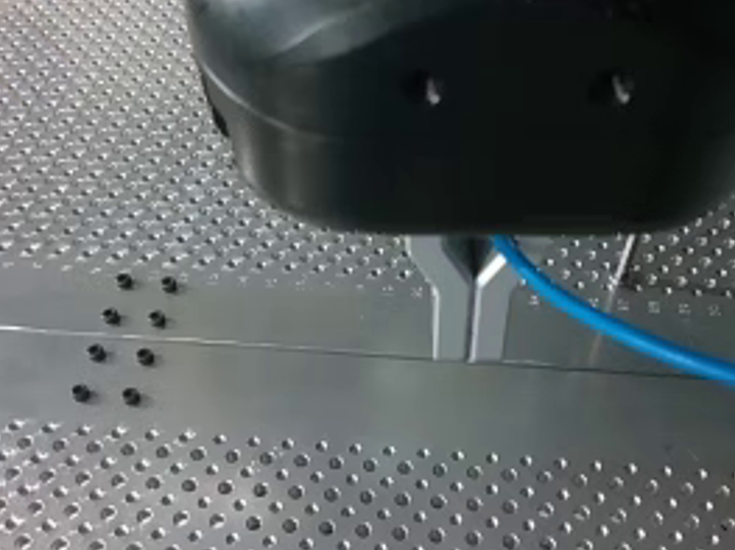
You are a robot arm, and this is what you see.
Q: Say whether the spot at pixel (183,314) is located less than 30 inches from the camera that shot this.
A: Yes
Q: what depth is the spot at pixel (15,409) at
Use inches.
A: 20.4 inches
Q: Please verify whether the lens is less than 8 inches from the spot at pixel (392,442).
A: No
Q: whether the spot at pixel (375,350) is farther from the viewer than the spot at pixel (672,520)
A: Yes
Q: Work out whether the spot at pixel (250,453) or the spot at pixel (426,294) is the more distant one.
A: The spot at pixel (426,294)
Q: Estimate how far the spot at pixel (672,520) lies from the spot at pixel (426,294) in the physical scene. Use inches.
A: 8.3 inches
